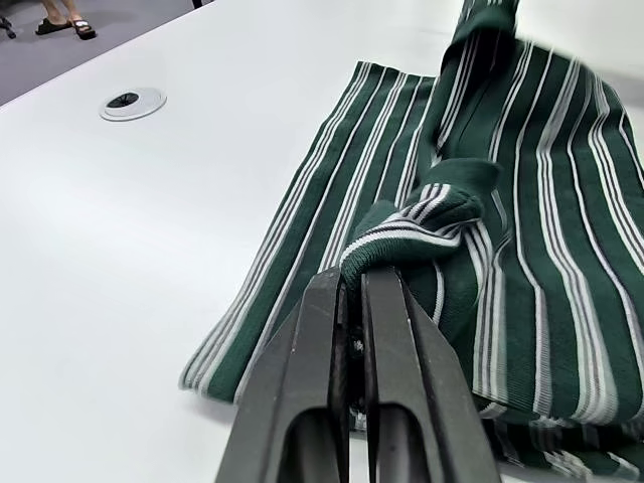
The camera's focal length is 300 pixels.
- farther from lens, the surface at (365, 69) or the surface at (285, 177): the surface at (365, 69)
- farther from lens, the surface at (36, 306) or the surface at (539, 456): the surface at (36, 306)
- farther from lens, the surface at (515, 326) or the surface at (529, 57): the surface at (529, 57)
